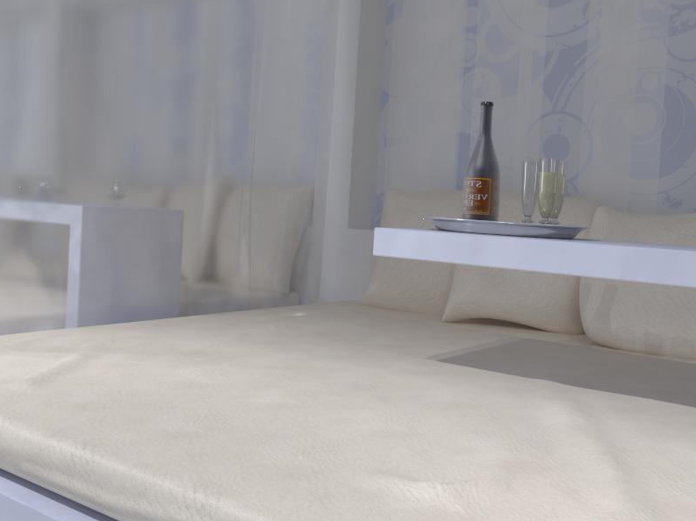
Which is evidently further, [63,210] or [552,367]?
[63,210]

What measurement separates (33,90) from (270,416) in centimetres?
138

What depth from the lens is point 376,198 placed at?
3.54m

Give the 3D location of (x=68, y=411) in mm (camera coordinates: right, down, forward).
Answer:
(-498, 269, 1415)

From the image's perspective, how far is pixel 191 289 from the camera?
113 inches

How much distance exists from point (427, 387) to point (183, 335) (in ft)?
2.67

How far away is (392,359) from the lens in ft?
6.76

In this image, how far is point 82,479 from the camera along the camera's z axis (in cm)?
120

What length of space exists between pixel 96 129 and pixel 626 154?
1.86m

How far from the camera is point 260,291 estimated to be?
307cm

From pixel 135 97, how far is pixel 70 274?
61cm

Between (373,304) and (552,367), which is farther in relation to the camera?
(373,304)

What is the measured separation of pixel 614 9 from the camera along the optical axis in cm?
286

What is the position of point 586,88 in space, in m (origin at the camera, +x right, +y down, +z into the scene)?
(0.92, -0.66, 2.93)

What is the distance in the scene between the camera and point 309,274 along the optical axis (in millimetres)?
3358

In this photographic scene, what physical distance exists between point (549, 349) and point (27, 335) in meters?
1.48

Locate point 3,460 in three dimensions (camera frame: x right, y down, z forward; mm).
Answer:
(-571, 331, 1328)

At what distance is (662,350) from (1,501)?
183 centimetres

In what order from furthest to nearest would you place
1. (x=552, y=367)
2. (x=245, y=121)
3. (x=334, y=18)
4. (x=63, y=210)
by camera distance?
(x=334, y=18)
(x=245, y=121)
(x=63, y=210)
(x=552, y=367)

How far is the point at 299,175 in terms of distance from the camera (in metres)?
3.23

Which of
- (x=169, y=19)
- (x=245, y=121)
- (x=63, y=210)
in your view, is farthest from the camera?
(x=245, y=121)

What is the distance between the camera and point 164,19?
262 cm

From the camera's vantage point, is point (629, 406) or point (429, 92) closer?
point (629, 406)
